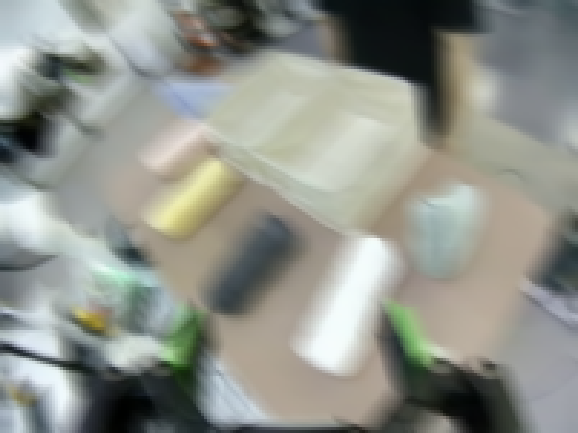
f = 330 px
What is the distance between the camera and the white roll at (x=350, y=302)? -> 18.4 in
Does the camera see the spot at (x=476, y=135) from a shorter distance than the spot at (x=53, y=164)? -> yes
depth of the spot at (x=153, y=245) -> 31.3 in
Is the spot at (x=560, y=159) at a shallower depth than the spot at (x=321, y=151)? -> no
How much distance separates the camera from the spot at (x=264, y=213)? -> 28.0 in
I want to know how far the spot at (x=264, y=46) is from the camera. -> 114.7 in
